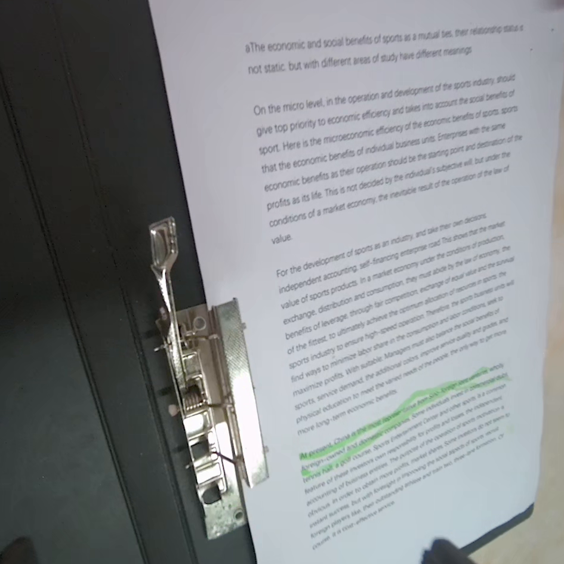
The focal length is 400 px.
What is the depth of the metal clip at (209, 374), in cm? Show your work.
Real span: about 2.9 cm
Edge pixels: (173, 381), (248, 368)
Apparent span = sqrt((248 - 173)^2 + (381 - 368)^2) = 76 px
Distance from the camera = focal length * real span / apparent span = 400 * 2.9 / 76 = 15.3 cm
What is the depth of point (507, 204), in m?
0.208
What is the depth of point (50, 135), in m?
0.127
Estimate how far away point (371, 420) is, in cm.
20.4
